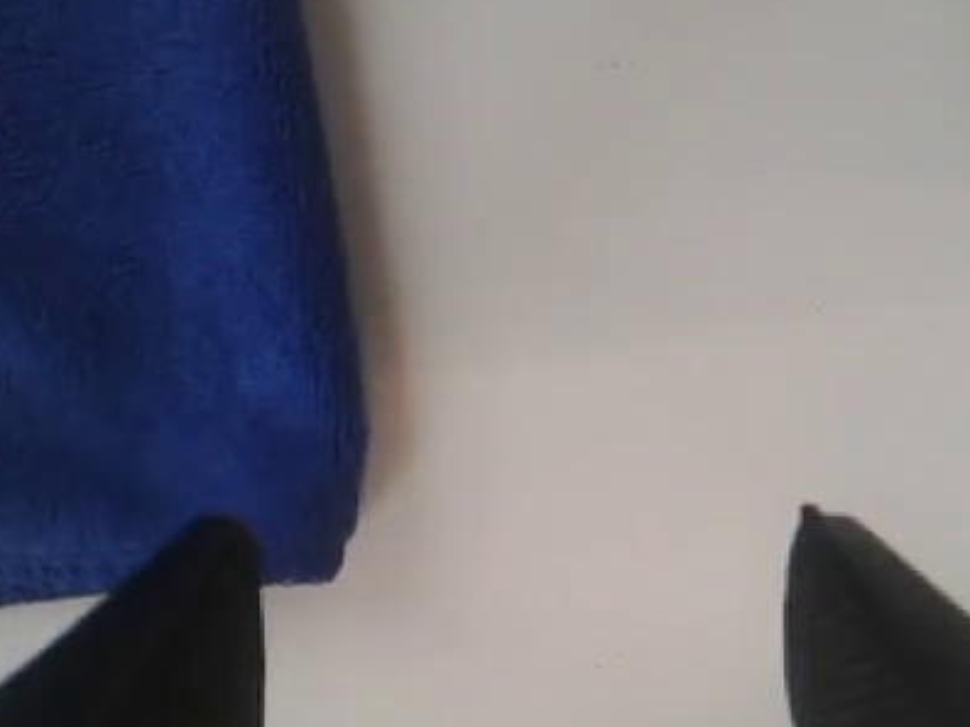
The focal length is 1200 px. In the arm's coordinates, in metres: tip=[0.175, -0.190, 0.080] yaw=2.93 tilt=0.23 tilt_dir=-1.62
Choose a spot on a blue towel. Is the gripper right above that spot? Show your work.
Blue towel: at (40, 329)
Going straight down, the gripper lands at: (534, 434)
Offset right in the picture ≈ -0.076 m
Offset up in the picture ≈ 0.015 m
Picture right, in the arm's axes = (cos(yaw), sin(yaw)) = (cos(2.93), sin(2.93)) = (-0.978, 0.210)
Picture up, in the arm's axes = (-sin(yaw), cos(yaw)) = (-0.210, -0.978)
Move = offset right * picture right + offset up * picture up = -0.076 * (-0.978, 0.210) + 0.015 * (-0.210, -0.978) = (0.071, -0.031) m
New position = tip + move = (0.175, -0.190) + (0.071, -0.031) = (0.246, -0.221) m
Distance to move = sqrt(0.071^2 + (-0.031)^2) = 0.077 m
Lined up (within 0.02 m)? 0.077 >= 0.02, so no
